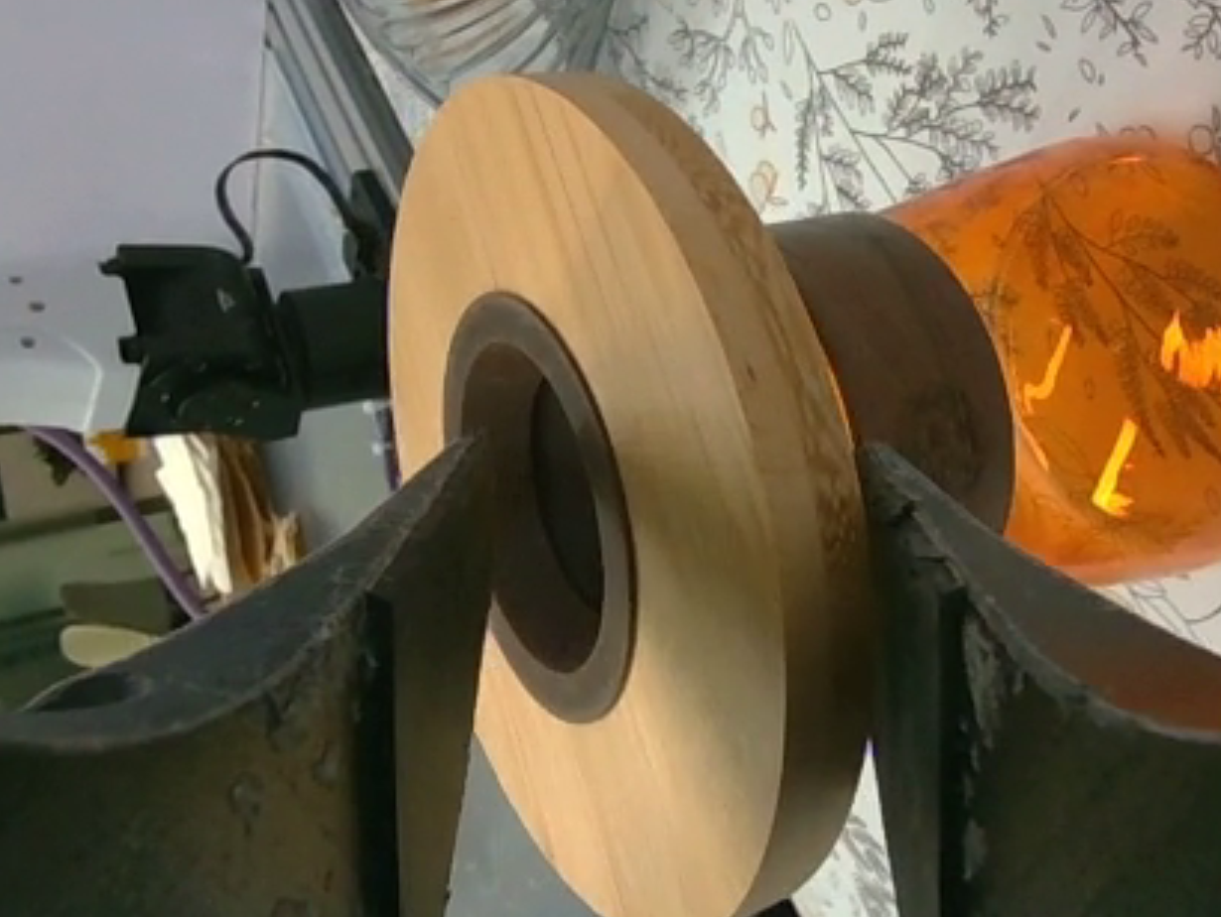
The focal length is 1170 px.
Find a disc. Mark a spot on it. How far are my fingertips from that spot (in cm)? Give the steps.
Where the fingertips would meet: at (666, 469), depth ~ 14.9 cm
Disc: at (585, 254), depth ~ 14.0 cm
Forward = object depth - fingertip depth = 14.0 - 14.9 = -0.9 cm
Right of the fingertips ~ -1.0 cm
Down from the fingertips ~ -2.7 cm
Distance = sqrt(forward**2 + right**2 + down**2) = sqrt((-0.9)**2 + (-1.0)**2 + (-2.7)**2) = 3.0 cm
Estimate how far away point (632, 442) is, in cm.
13.6
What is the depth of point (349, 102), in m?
0.67
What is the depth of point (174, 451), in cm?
101.1
